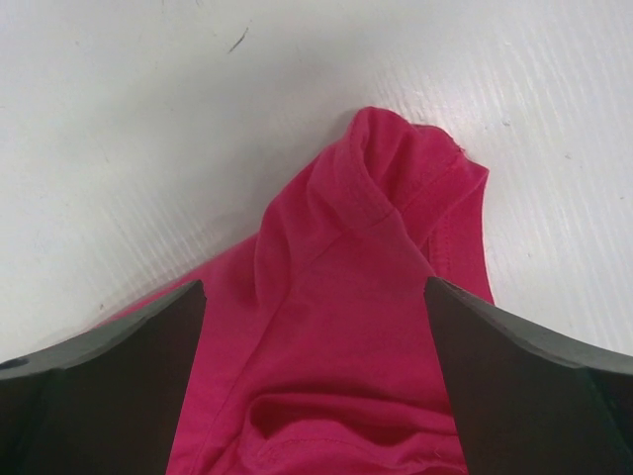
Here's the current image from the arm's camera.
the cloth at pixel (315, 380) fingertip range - 0.08 m
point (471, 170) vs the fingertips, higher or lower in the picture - higher
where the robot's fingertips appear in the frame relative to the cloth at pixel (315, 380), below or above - above
